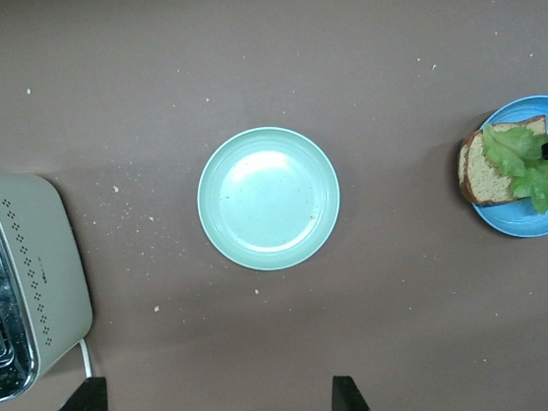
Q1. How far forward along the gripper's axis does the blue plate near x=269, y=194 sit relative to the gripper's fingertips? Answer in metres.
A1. roughly 0.397 m

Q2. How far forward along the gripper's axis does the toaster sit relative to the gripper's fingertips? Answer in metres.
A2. roughly 0.216 m

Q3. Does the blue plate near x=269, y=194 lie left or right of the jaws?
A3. right

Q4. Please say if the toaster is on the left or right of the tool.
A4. left

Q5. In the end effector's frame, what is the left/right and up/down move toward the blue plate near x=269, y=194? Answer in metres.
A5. 0.044 m right, 0.094 m up

